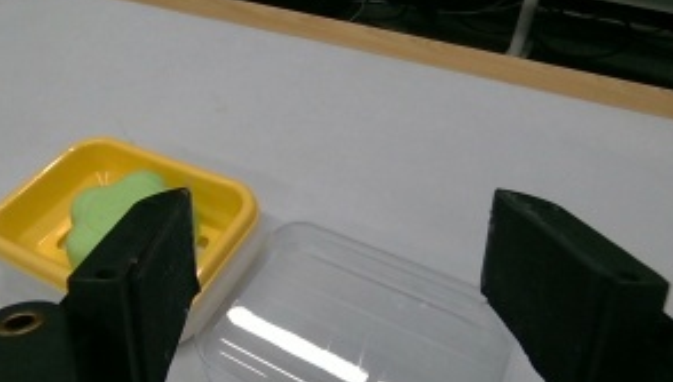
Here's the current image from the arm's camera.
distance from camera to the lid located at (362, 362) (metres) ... 0.229
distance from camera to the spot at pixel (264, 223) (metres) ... 0.289
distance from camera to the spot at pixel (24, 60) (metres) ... 0.425
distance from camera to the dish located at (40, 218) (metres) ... 0.267
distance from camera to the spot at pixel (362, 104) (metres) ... 0.376
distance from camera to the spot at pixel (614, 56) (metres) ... 1.608
